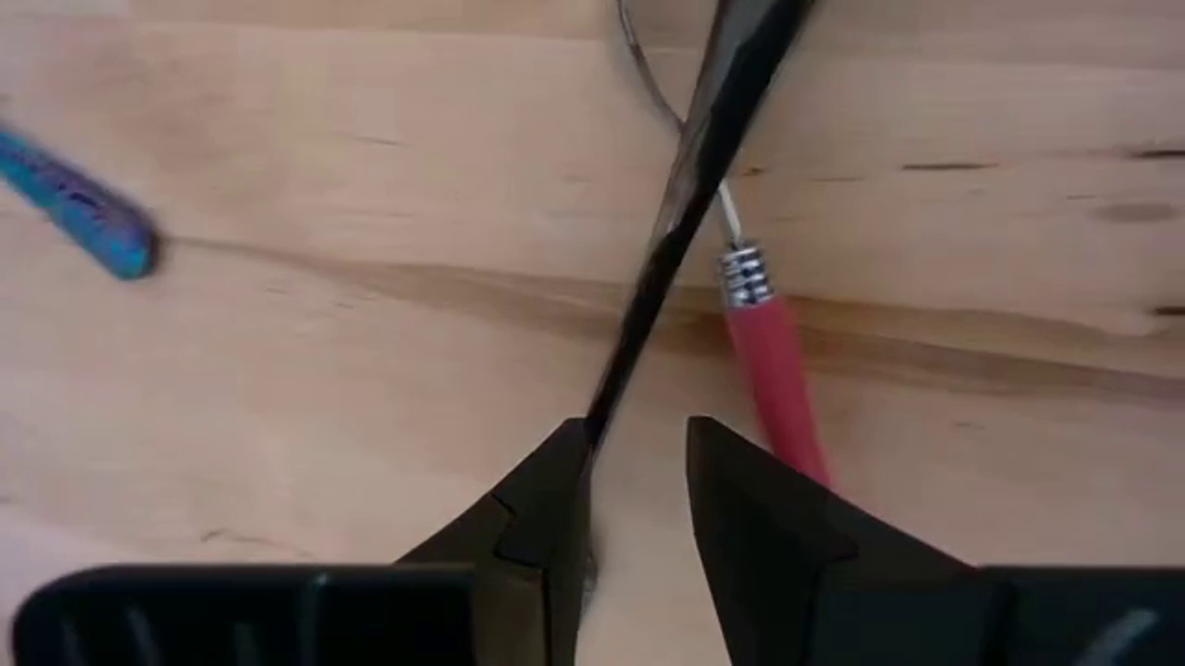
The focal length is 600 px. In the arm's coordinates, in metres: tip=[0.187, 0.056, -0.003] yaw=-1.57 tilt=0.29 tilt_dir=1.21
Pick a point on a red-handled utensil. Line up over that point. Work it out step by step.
Red-handled utensil: pixel (774, 378)
Spot straight below the gripper: (655, 418)
Offset right in the picture ~ 0.022 m
Offset up in the picture ~ 0.011 m
Picture right, in the arm's axes = (cos(yaw), sin(yaw)) = (cos(-1.57), sin(-1.57)) = (0.001, -1.000)
Picture up, in the arm's axes = (-sin(yaw), cos(yaw)) = (1.000, 0.001)
Move = offset right * picture right + offset up * picture up = 0.022 * (0.001, -1.000) + 0.011 * (1.000, 0.001) = (0.011, -0.022) m
New position = tip + move = (0.187, 0.056) + (0.011, -0.022) = (0.198, 0.034) m
Distance to move = sqrt(0.011**2 + (-0.022)**2) = 0.025 m
Lined up before the move (within 0.02 m)? 0.025 >= 0.02, so no
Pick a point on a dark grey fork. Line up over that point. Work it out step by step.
Dark grey fork: pixel (695, 150)
Spot straight below the gripper: (655, 418)
Offset right in the picture ~ 0.006 m
Offset up in the picture ~ 0.050 m
Picture right, in the arm's axes = (cos(yaw), sin(yaw)) = (cos(-1.57), sin(-1.57)) = (0.001, -1.000)
Picture up, in the arm's axes = (-sin(yaw), cos(yaw)) = (1.000, 0.001)
Move = offset right * picture right + offset up * picture up = 0.006 * (0.001, -1.000) + 0.050 * (1.000, 0.001) = (0.050, -0.006) m
New position = tip + move = (0.187, 0.056) + (0.050, -0.006) = (0.237, 0.050) m
Distance to move = sqrt(0.050**2 + (-0.006)**2) = 0.050 m
Lined up before the move (within 0.02 m)? 0.050 >= 0.02, so no
